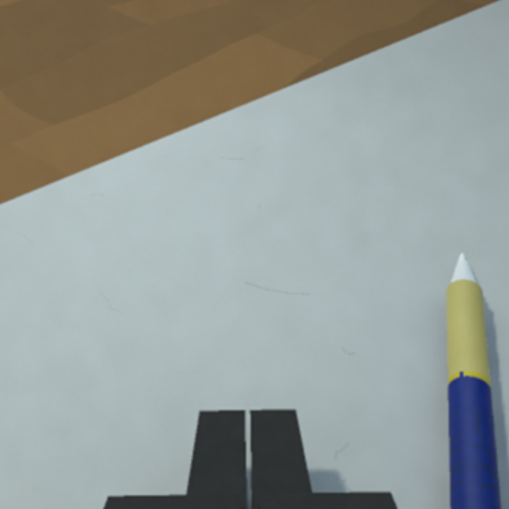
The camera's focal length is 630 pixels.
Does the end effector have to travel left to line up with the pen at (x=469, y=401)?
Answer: Nope
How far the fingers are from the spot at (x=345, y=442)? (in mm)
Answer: Approximately 26mm
